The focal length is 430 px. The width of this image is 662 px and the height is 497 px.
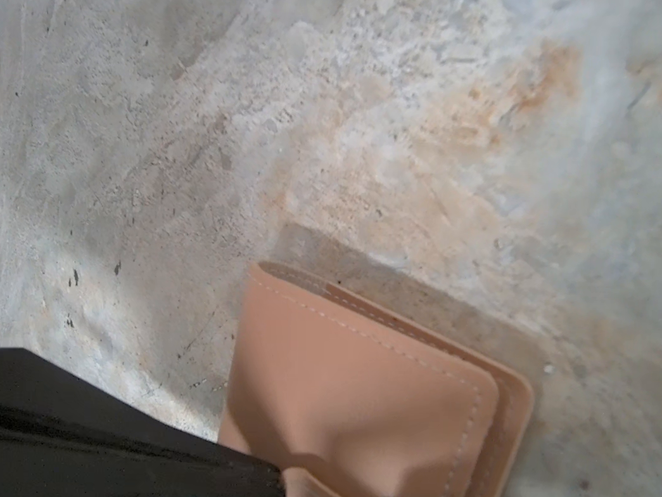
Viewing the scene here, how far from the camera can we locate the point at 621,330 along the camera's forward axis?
8.1cm

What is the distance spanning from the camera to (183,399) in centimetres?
16.9

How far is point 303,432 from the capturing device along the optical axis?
117 mm

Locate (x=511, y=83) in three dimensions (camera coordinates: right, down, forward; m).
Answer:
(0.038, -0.032, 0.095)

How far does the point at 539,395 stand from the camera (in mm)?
89

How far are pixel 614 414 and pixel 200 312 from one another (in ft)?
0.436

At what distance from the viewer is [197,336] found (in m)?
0.163

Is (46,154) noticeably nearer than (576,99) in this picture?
No

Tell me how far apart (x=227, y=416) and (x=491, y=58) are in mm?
119

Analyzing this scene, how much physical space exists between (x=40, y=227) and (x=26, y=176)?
0.125ft

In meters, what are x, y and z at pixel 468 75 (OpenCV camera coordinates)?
(0.031, -0.036, 0.101)

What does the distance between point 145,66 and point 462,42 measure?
0.141 metres

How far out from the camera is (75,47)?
0.751 feet

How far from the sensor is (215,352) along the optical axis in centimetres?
15.6

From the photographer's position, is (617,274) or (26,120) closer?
(617,274)

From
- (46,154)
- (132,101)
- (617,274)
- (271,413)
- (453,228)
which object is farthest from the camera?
(46,154)

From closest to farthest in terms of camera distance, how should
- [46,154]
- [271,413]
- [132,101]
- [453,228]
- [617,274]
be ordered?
[617,274]
[453,228]
[271,413]
[132,101]
[46,154]

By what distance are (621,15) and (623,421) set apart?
7.1cm

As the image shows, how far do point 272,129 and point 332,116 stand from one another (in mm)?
24

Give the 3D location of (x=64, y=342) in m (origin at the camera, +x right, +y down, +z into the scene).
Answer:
(-0.154, 0.052, 0.242)

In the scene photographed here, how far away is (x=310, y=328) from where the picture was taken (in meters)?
0.116

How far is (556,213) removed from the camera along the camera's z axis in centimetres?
8.8
